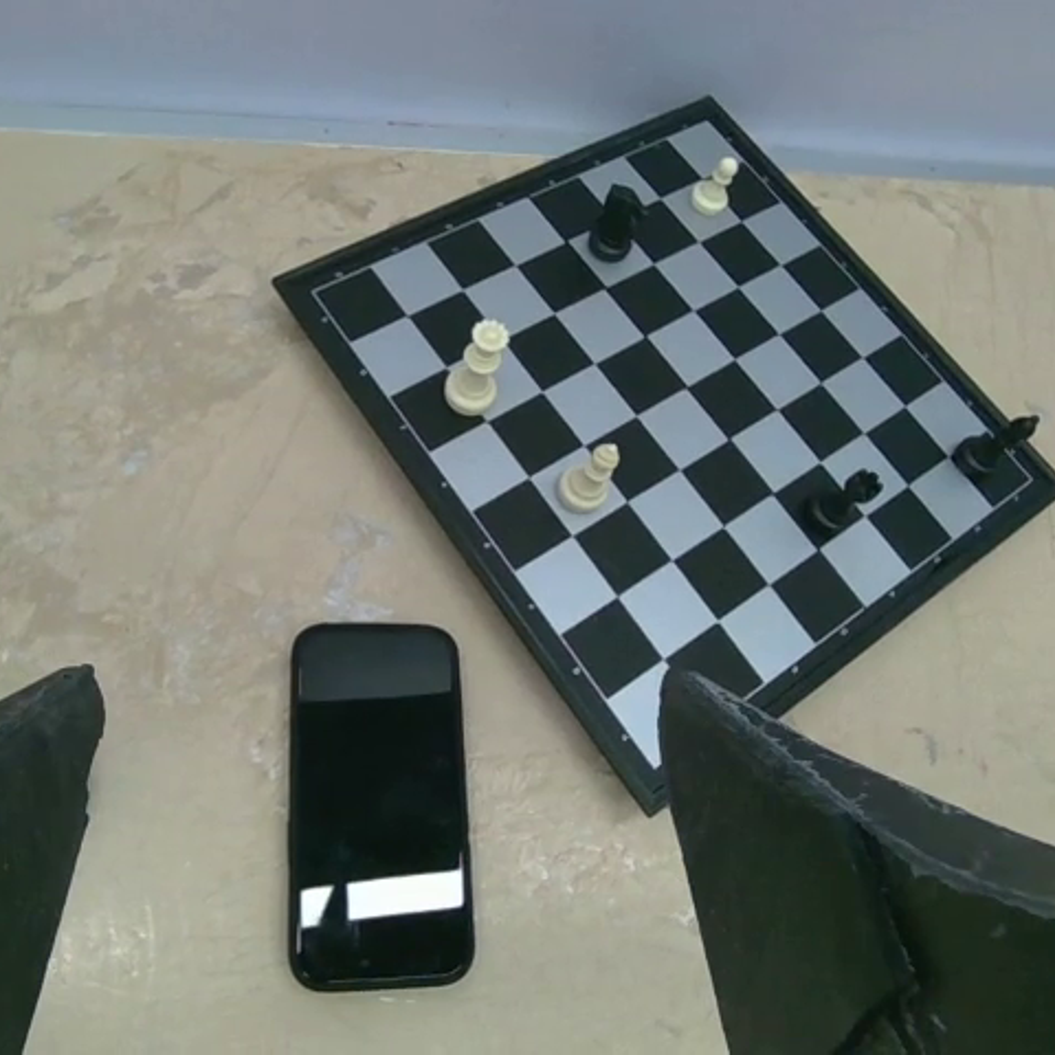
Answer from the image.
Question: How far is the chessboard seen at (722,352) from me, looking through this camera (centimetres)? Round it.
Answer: 51 cm.

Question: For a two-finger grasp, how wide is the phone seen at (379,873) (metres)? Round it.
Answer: 0.08 m.

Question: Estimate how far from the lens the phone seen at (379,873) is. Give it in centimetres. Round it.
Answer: 39 cm.

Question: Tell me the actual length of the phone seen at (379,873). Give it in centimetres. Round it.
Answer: 15 cm.

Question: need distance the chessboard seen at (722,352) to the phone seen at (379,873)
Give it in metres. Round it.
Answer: 0.32 m.

